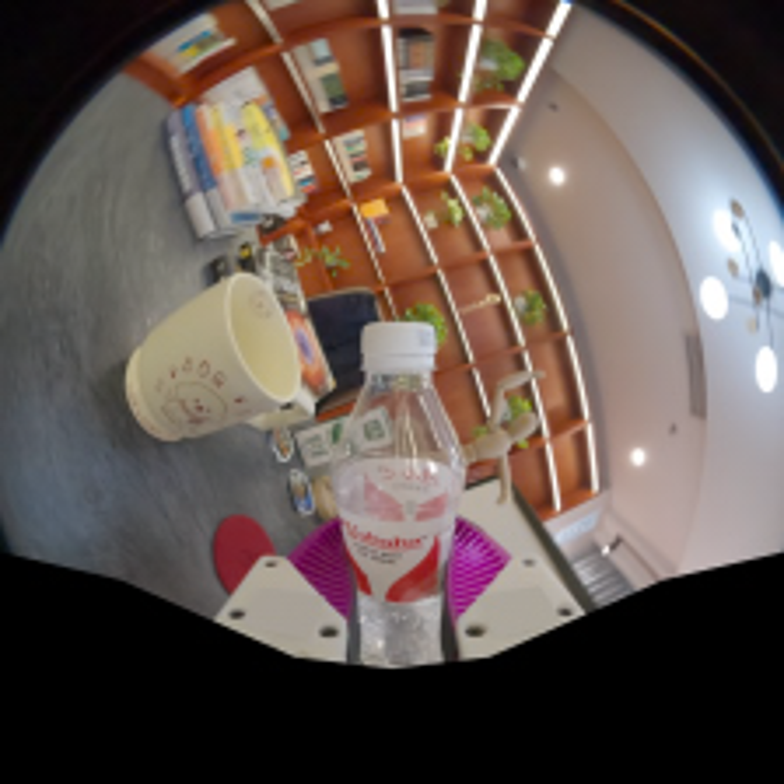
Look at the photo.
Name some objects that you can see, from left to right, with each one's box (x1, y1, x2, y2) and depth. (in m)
- wooden bookshelf: [126, 0, 595, 522]; 2.292 m
- cream paper cup: [126, 273, 301, 441]; 0.134 m
- red round coaster: [214, 514, 276, 595]; 0.217 m
- book: [256, 245, 336, 406]; 0.422 m
- green potted plant: [298, 245, 350, 276]; 2.256 m
- green potted plant: [402, 304, 448, 346]; 2.194 m
- green potted plant: [424, 192, 466, 228]; 2.109 m
- green potted plant: [472, 186, 511, 228]; 2.068 m
- green potted plant: [472, 396, 532, 448]; 2.192 m
- green potted plant: [511, 290, 546, 326]; 2.193 m

